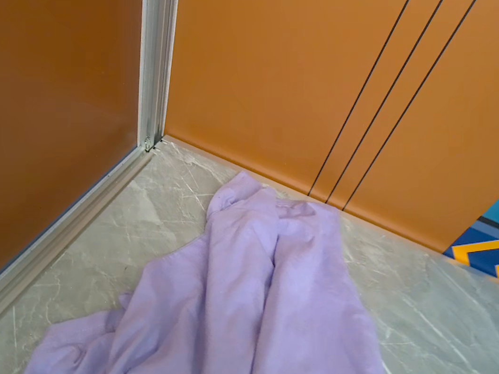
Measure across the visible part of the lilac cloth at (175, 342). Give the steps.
Real size ≈ 37.8 cm
Edge pixels: (42, 342), (377, 342)
Size in the image = 377 − 42 = 335 px
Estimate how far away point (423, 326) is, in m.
0.46
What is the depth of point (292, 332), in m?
0.38
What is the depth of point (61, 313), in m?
0.35
